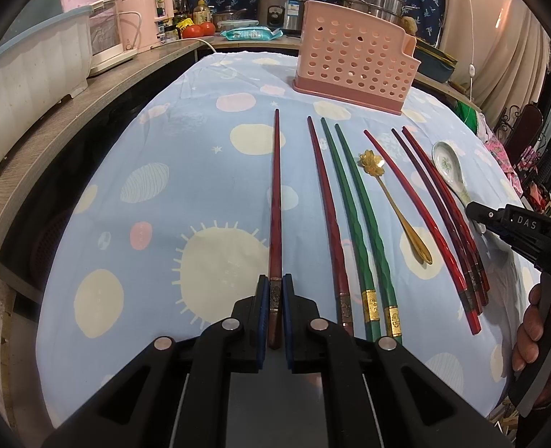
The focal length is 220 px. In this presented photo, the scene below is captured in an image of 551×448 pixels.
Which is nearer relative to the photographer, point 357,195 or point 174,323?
point 174,323

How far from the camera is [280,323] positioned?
4.35 inches

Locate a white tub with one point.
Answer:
[29,80]

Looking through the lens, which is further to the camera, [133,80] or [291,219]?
[133,80]

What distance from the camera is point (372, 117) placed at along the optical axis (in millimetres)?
258

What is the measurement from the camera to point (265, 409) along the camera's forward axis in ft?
0.277

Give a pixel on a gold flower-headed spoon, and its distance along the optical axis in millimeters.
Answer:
[393, 202], 172 millimeters

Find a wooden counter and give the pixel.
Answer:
(76, 109)

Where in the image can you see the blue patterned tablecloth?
(187, 178)

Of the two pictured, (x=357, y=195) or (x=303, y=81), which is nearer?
(x=357, y=195)

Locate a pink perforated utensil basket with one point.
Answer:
(353, 75)

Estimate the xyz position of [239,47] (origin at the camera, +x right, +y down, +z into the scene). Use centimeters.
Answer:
(-11.1, -55.2, 52.6)

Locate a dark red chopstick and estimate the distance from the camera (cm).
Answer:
[276,191], 16.5 cm

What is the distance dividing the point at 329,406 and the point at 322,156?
0.624 feet

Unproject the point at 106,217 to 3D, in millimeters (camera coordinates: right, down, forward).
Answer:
(-135, -5, 140)

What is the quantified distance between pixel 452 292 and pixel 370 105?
28.2 centimetres

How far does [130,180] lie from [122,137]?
100 mm

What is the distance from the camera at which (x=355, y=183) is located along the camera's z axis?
0.180m

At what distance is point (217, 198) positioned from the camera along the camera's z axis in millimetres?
157

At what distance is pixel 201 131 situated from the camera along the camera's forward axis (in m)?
0.206

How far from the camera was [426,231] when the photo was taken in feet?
0.514

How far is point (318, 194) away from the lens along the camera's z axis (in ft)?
0.550

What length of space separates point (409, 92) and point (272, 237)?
544 millimetres
